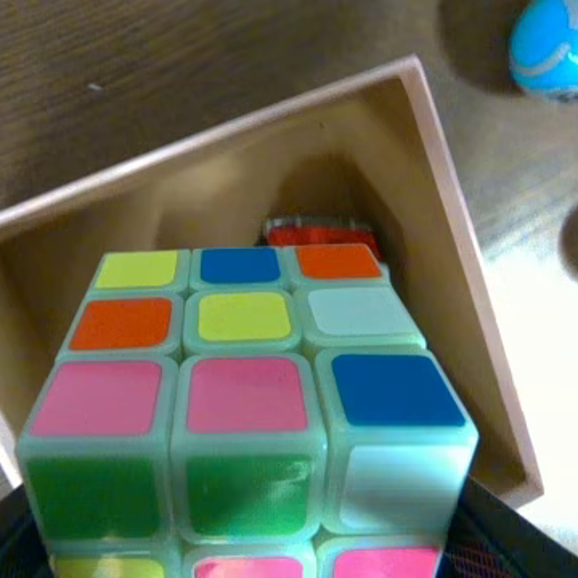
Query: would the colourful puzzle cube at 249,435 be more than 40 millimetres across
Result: no
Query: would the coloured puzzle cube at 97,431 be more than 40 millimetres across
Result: no
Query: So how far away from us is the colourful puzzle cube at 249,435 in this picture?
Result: 63 millimetres
